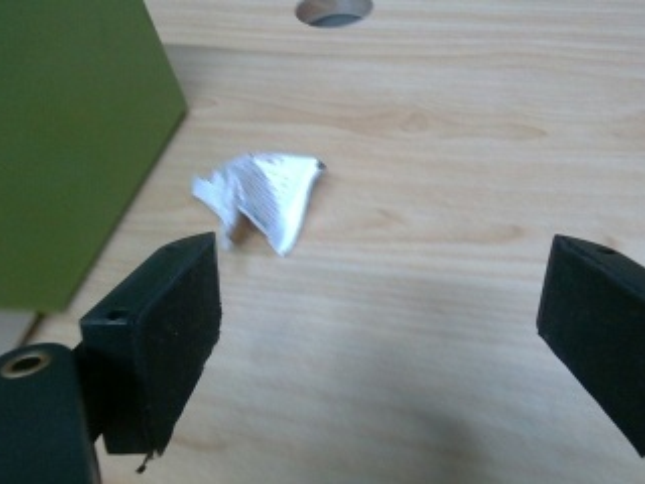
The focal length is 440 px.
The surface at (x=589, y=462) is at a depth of 12 cm.
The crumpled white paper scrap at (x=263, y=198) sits 17 cm from the camera.
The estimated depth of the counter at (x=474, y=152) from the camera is 19 cm.
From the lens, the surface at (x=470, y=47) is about 24 cm away.
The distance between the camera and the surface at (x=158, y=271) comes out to 8 cm.
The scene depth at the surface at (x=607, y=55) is 23 cm.
